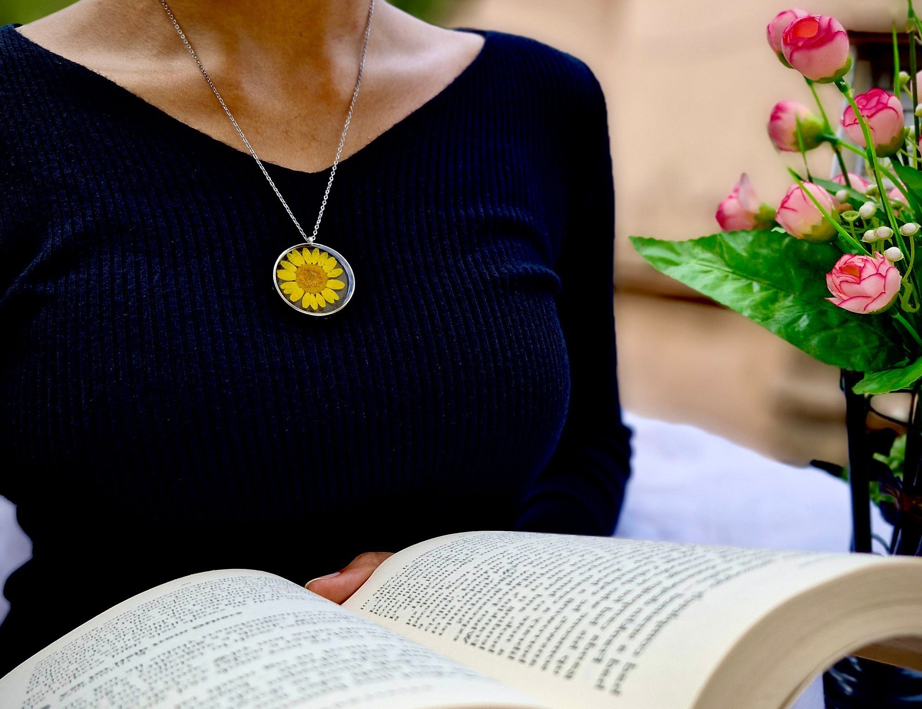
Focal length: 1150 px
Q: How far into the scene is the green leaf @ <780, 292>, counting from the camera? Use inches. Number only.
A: 16.7
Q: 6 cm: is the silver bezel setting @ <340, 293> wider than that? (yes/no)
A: no
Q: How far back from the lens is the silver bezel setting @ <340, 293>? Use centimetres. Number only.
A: 48.4
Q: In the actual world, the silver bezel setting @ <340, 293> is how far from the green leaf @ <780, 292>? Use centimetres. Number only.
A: 17.9
